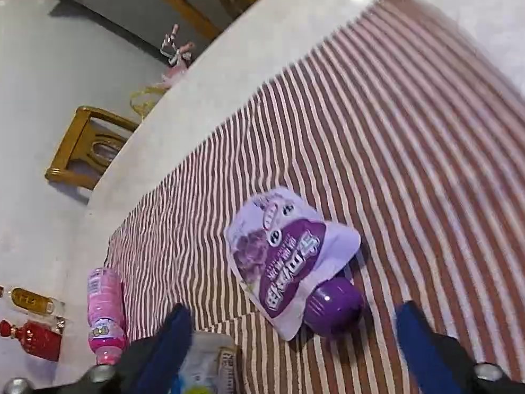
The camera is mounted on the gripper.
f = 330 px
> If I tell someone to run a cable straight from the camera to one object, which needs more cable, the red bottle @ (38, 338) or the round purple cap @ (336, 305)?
the red bottle
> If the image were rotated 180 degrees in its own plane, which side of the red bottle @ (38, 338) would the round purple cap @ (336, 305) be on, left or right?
left
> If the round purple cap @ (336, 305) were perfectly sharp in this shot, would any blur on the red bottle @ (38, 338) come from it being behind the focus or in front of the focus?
behind the focus
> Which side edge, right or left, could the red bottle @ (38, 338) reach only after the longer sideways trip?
right
